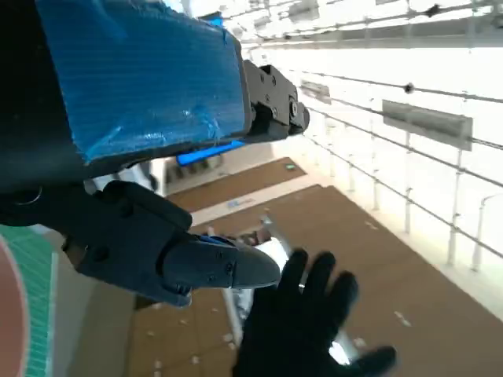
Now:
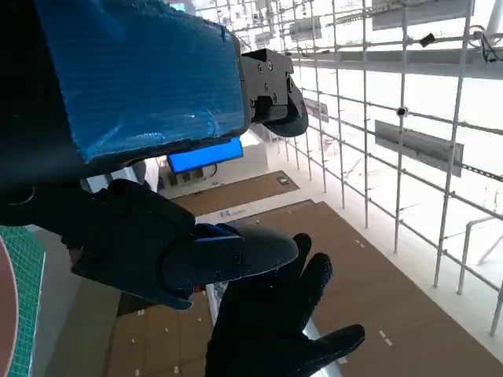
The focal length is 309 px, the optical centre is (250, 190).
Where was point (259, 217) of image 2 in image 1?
[268, 205]
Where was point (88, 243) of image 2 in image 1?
on the gripper
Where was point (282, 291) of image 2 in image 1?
moved
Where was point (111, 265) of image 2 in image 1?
on the gripper
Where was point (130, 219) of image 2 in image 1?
on the gripper
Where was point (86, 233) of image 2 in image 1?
on the gripper
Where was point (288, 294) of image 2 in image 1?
moved
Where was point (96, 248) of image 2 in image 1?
on the gripper
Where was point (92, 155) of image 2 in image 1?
on the gripper
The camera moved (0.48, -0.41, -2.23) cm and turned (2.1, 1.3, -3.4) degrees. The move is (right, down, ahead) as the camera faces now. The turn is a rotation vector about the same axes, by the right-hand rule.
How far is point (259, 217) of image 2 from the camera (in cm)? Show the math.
In image 1: (268, 205)
Lens distortion: small
Corrected for the turn = (268, 205) rotated by (-2.1, -1.3, 3.4) degrees = (260, 217)
Parallax in x = 260 - 259 = 1 px, too small to triangulate
Depth ≈ 348.6 cm
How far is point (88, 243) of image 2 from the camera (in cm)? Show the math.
In image 1: it moves with the camera, so can't triangulate
Depth ≈ 6.2 cm
